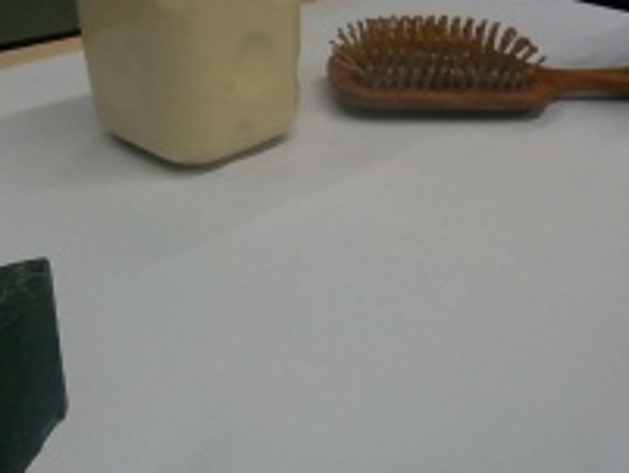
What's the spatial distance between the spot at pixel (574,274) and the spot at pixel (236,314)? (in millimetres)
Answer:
About 131 mm.
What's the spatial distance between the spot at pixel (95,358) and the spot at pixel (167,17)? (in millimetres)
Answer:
About 145 mm.
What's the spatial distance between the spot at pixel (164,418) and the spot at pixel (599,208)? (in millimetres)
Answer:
About 216 mm.
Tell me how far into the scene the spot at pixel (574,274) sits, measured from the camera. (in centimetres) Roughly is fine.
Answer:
Its depth is about 26 cm.
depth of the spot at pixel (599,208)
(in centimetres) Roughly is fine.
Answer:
31 cm, roughly.
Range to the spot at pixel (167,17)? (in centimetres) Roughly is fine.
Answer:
Around 28 cm.
